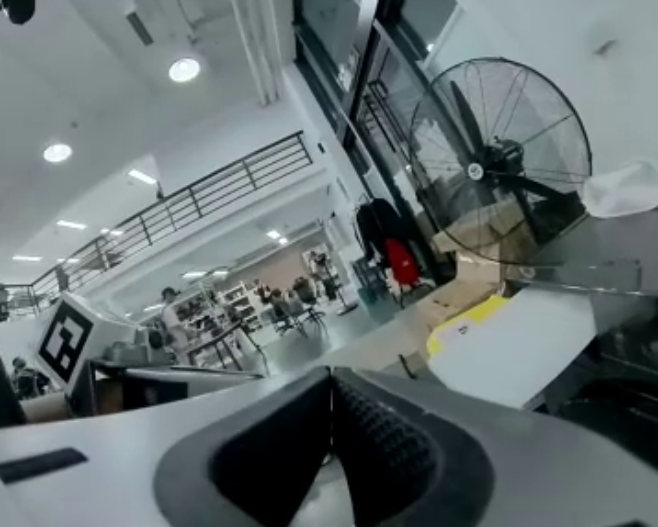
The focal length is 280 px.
depth from camera for the point at (302, 303)
Answer in cm.
546
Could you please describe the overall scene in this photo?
This is a tilted, wide-angle view of a bright indoor workspace with white walls and an upper level behind a railing. A pair of dark gripper fingers is at the bottom, with a large fan and some cardboard to the right. Further back there are chairs, tables, shelves and a person.
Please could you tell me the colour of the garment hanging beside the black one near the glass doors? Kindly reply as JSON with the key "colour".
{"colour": "red"}
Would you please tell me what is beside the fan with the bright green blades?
The fan's blades are black rather than green, and there is cardboard beside it.
Find the distance between the point at (98, 397) and the camera. Answer in cm.
16
